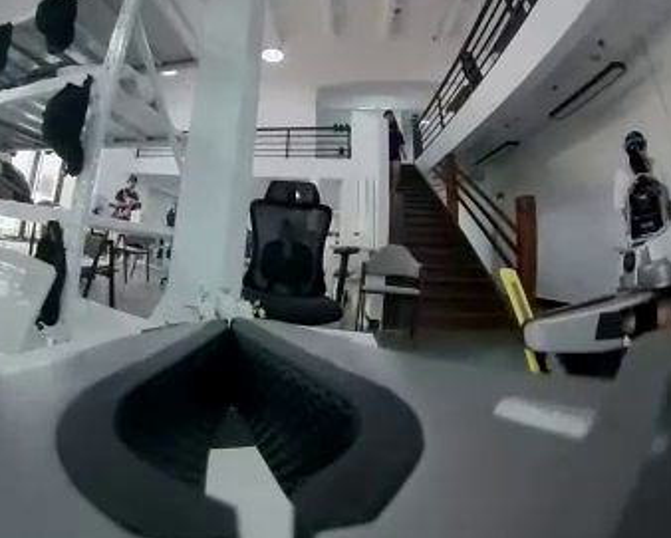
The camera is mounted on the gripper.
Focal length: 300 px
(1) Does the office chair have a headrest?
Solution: Yes, it has a headrest on top.
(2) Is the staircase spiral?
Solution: No, the staircase is straight.
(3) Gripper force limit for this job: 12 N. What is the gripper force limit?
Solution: The gripper force limit is 12 N.
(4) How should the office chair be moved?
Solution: Hold the backrest and push it slowly.
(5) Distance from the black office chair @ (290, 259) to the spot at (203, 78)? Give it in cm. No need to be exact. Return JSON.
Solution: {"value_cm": 117}
